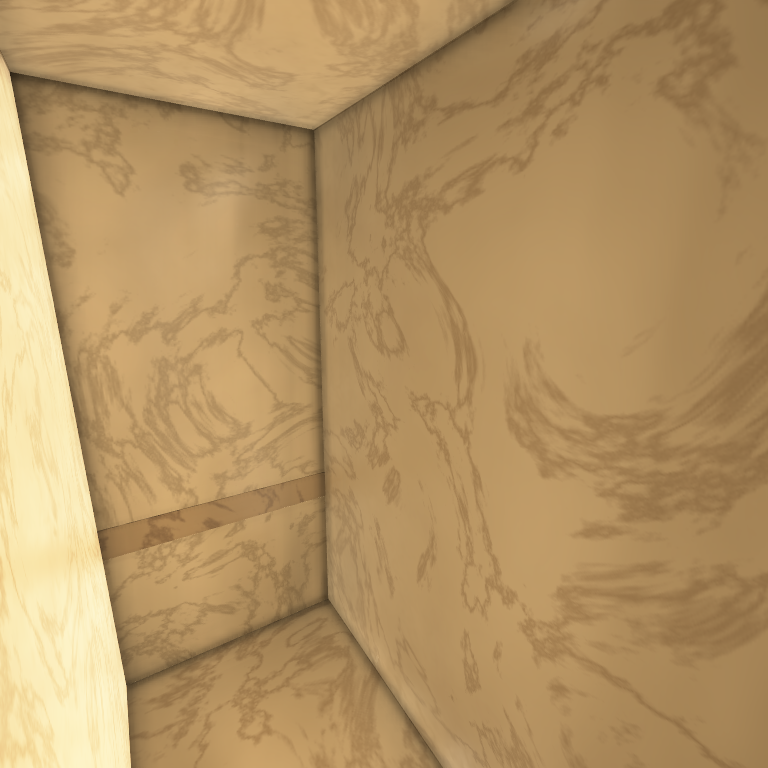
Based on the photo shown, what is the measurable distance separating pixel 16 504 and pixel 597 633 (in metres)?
0.581

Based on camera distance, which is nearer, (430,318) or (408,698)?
(430,318)

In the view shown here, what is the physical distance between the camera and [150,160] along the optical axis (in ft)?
2.522

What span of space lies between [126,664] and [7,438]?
2.940 ft

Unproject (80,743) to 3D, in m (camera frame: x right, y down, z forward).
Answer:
(-0.298, 0.353, 0.419)

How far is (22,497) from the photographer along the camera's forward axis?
1.146 feet

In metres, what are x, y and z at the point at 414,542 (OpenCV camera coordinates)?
(0.056, 0.294, 0.790)

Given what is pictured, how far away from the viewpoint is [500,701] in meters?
0.644

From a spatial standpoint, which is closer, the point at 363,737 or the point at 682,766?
the point at 682,766

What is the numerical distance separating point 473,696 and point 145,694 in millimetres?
740

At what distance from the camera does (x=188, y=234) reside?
2.715 feet

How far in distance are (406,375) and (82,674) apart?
57.3 cm

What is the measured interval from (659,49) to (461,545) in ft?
2.071

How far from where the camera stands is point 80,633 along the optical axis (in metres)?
0.510

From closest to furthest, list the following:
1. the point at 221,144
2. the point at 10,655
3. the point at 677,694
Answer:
the point at 10,655 → the point at 677,694 → the point at 221,144

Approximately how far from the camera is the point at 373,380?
33.01 inches

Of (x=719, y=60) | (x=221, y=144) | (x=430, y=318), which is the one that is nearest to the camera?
(x=719, y=60)

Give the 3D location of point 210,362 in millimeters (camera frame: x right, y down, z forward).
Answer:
(-367, -46, 903)

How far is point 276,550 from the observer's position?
1.094 meters

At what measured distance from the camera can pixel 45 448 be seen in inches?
18.68

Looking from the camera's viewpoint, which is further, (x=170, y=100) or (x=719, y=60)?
(x=170, y=100)

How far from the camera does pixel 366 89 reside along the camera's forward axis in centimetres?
70.2

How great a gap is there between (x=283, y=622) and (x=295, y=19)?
1255 mm
